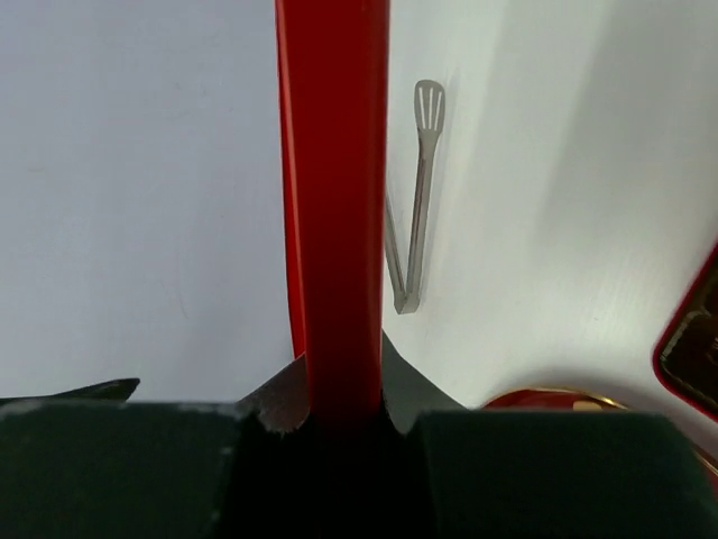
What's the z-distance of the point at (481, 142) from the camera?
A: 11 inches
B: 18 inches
B
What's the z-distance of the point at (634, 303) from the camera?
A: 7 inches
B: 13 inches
B
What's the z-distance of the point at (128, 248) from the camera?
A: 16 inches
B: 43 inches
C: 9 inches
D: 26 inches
D
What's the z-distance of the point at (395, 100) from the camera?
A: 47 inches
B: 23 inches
B
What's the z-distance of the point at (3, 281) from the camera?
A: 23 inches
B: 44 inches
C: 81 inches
A
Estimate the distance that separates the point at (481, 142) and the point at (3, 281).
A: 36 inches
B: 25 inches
B
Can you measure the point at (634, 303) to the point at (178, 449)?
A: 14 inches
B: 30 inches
A
